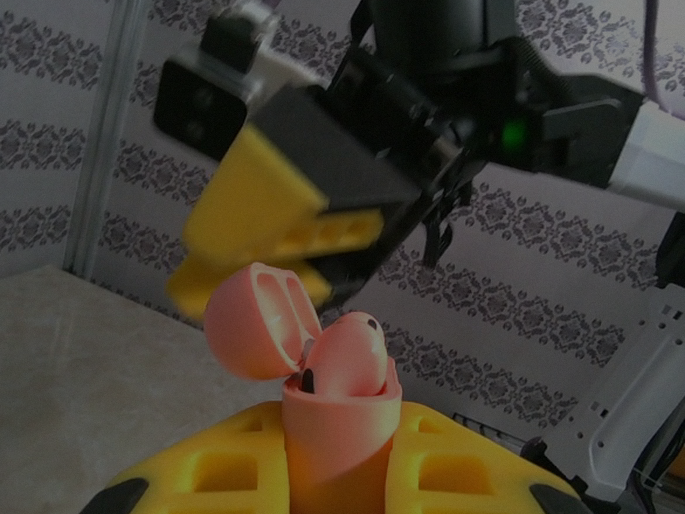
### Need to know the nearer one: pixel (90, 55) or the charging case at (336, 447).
the charging case at (336, 447)

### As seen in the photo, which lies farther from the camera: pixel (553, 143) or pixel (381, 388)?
pixel (553, 143)

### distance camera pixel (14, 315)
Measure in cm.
60.6 cm

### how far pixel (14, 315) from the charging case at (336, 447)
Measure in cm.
69.5 cm

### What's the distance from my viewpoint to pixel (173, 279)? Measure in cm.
15.4 cm

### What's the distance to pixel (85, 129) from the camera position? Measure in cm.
75.8 cm

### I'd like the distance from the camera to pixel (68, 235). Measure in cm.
81.0 cm

